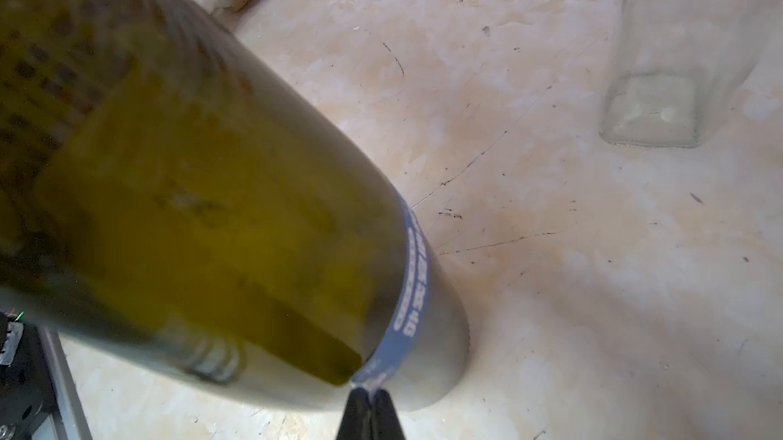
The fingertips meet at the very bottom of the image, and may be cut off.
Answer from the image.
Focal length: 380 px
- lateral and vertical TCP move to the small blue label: right: 0.011 meters, up: 0.011 meters
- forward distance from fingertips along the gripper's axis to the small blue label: 0.014 meters
